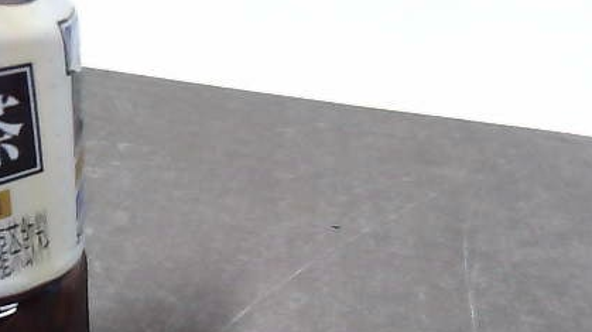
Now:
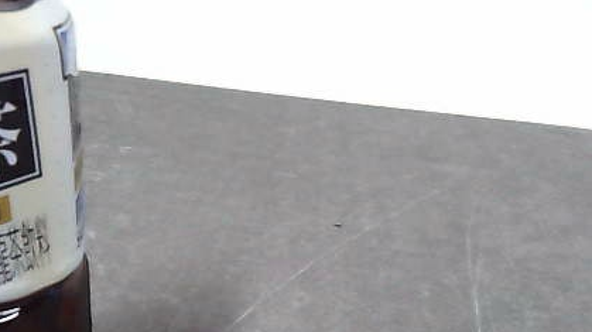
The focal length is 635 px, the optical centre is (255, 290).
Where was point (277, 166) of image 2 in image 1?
[276, 166]
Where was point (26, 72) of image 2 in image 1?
[29, 66]
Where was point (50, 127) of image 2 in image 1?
[52, 122]
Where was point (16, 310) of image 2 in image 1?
[13, 305]
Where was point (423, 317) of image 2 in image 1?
[419, 319]
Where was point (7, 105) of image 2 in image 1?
[10, 99]
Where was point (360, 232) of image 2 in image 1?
[358, 234]
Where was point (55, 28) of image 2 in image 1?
[60, 23]
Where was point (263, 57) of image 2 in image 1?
[263, 57]
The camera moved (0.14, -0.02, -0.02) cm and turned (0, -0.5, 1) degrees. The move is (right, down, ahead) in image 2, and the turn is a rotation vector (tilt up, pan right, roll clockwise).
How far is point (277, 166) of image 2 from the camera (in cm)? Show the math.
Match in image 1: (276, 166)
Lens distortion: small
With the camera's turn undone = (276, 166) rotated by (0, 0.5, -1) degrees = (279, 166)
Parallax in x = 279 - 277 = 2 px, too small to triangulate
Depth: about 52.7 cm
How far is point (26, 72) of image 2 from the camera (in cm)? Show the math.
Match in image 1: (29, 66)
Lens distortion: small
With the camera's turn undone = (29, 66) rotated by (0, 0.5, -1) degrees = (31, 71)
Parallax in x = 31 - 26 = 5 px, too small to triangulate
Depth: about 15.0 cm
